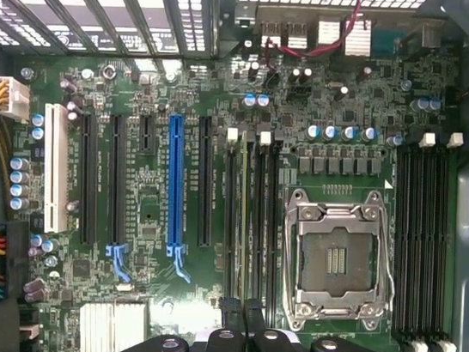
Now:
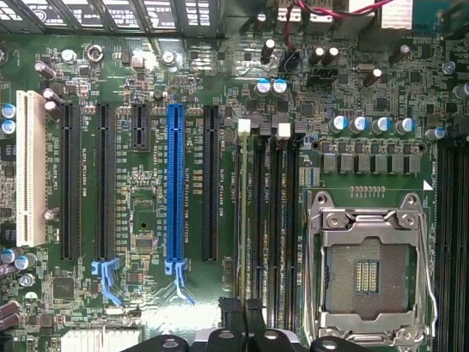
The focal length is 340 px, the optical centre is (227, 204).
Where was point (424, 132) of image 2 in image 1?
[386, 139]
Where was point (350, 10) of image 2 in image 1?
[321, 40]
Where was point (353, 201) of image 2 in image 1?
[325, 197]
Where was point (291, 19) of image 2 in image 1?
[272, 46]
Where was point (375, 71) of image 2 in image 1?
[343, 89]
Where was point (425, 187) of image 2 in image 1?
[386, 186]
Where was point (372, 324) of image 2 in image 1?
[340, 301]
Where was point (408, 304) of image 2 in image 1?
[371, 284]
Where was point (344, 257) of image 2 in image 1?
[317, 244]
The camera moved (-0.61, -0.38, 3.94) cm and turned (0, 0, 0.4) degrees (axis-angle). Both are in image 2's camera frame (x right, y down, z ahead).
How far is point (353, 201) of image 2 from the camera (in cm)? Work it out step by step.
Match in image 1: (325, 197)
Lens distortion: small
Without the rotation = (325, 197) rotated by (0, 0, -0.4) degrees = (325, 196)
Parallax in x = 325 - 353 = -28 px
Pixels from centre = 325 - 227 = 98 px
Depth = (focal length · move right - pixels from centre · move ahead) / parallax = (340 · (-0.61) - 98 · 3.94) / (-28) = (-207.4 - 386.12) / (-28) = -593.52 / (-28) = 21.2 cm
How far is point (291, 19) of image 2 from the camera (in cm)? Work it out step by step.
Match in image 1: (272, 46)
Lens distortion: small
Without the rotation = (272, 46) rotated by (0, 0, -0.4) degrees = (271, 46)
Parallax in y = 46 - 19 = 27 px
Pixels from centre = 46 - 204 = -158 px
Depth = (focal length · move down - pixels from centre · move ahead) / parallax = (340 · (-0.38) - (-158) · 3.94) / 27 = (-129.2 - (-622.52)) / 27 = 493.32 / 27 = 18.3 cm
